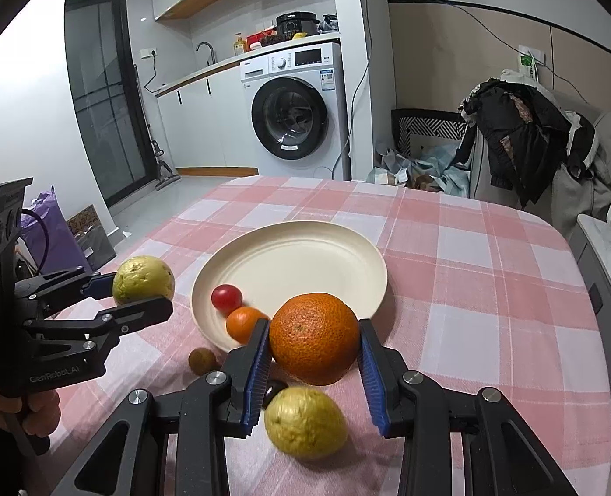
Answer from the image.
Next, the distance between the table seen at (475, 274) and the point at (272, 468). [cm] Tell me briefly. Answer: I get 28.0 cm.
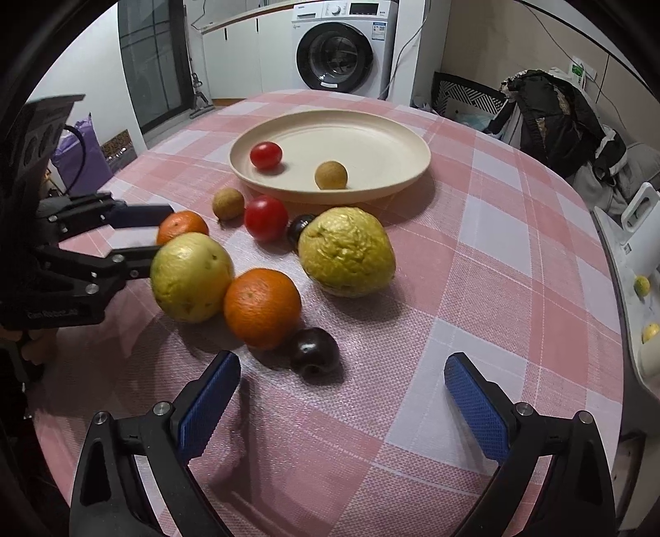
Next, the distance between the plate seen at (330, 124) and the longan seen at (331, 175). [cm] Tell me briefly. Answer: I get 15.9 cm.
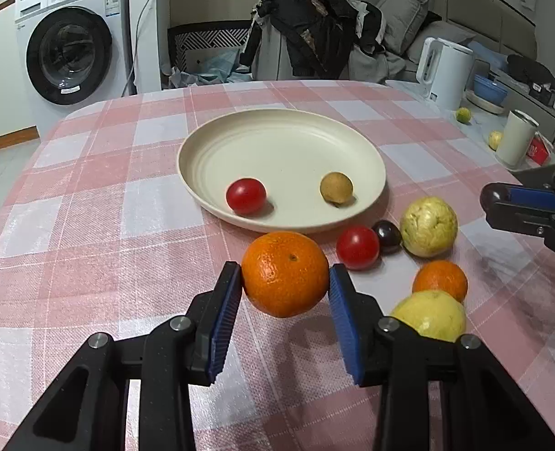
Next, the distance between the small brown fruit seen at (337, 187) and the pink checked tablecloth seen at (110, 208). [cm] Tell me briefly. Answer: I get 24.9 cm.
